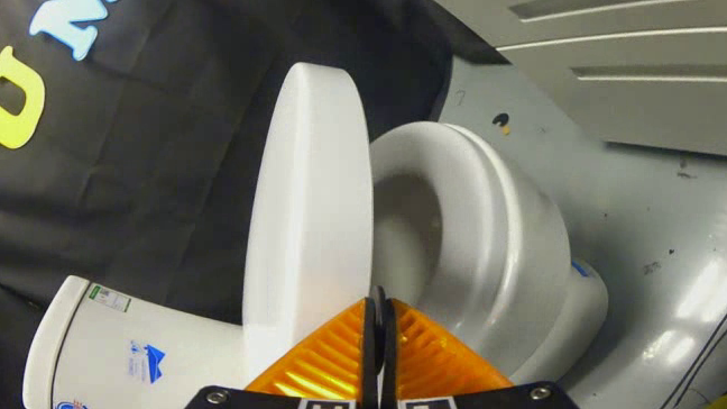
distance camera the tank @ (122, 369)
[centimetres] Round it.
34 cm

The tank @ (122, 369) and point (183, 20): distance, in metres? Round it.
0.93 m

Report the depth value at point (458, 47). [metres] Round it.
1.00 m

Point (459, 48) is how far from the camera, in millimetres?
1003 mm

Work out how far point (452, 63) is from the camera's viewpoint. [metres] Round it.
1.07 m

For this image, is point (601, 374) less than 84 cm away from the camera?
yes

